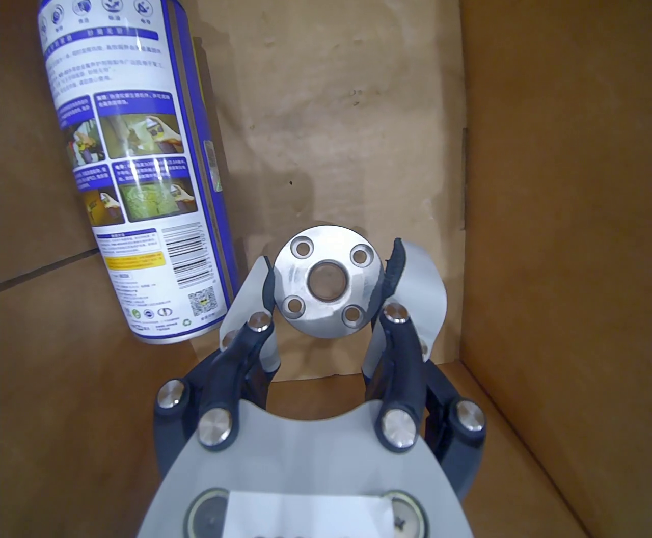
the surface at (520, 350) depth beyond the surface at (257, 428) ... 7.2 centimetres
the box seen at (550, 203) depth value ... 9.8 centimetres
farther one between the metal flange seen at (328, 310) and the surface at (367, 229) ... The surface at (367, 229)
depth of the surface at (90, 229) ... 12.1 centimetres
